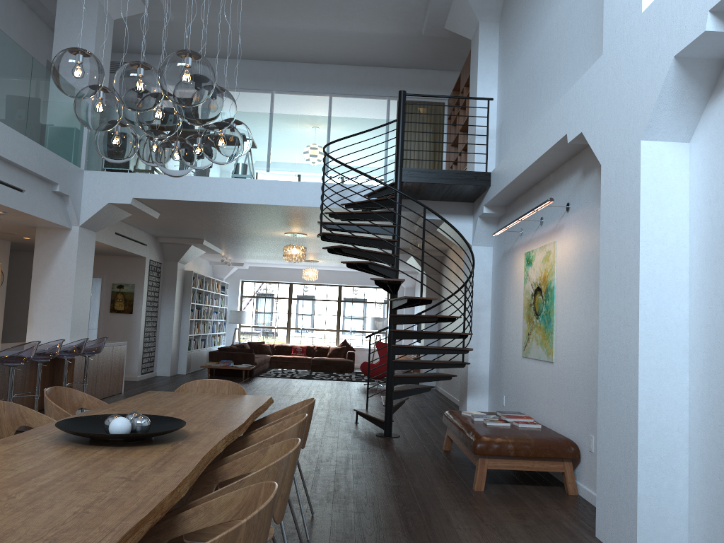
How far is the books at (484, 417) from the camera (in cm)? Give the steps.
Edges: (470, 418), (498, 418)
True size ≈ 27.7 cm
Size in pixels = 498 − 470 = 28 px
Focal length ≈ 630 px
Depth = focal length × true size / size in pixels = 630 × 27.7 / 28 = 623.2 cm
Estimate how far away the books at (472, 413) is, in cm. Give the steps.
Edges: (461, 413), (486, 414)
True size ≈ 26.0 cm
Size in pixels = √((486 − 461)² + (414 − 413)²) = 25 px
Depth = focal length × true size / size in pixels = 630 × 26.0 / 25 = 655.2 cm
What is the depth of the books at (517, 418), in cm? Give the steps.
Edges: (500, 418), (533, 419)
True size ≈ 33.3 cm
Size in pixels = √((533 − 500)² + (419 − 418)²) = 33 px
Depth = focal length × true size / size in pixels = 630 × 33.3 / 33 = 635.7 cm
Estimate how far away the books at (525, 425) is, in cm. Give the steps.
Edges: (512, 424), (541, 425)
True size ≈ 28.0 cm
Size in pixels = √((541 − 512)² + (425 − 424)²) = 29 px
Depth = focal length × true size / size in pixels = 630 × 28.0 / 29 = 608.3 cm
